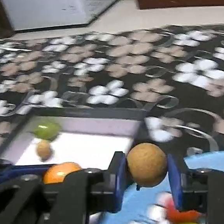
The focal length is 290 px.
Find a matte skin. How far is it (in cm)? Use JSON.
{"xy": [147, 164], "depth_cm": 13.2}
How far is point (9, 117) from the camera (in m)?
0.44
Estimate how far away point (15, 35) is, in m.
2.22
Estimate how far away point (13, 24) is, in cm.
222.0
